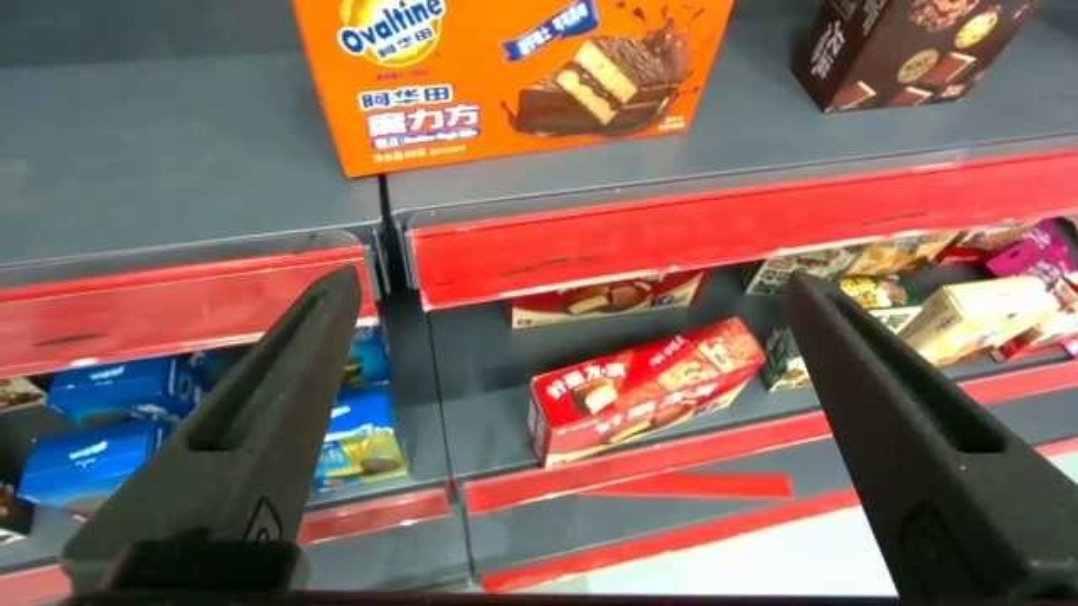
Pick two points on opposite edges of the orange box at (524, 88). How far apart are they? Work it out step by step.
Physical size ~ 17.2 cm
Opposite edges: (319, 88), (701, 88)
Size in pixels = 701 - 319 = 382 px
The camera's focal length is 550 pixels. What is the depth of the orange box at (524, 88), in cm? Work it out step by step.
Depth = focal length * physical size / size in pixels = 550 * 17.2 / 382 = 24.8 cm
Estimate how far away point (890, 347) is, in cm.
9.4
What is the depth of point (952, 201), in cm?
29.9
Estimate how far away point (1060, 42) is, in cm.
34.9
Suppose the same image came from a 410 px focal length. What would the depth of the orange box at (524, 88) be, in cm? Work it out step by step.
Depth = focal length * physical size / size in pixels = 410 * 17.2 / 382 = 18.5 cm
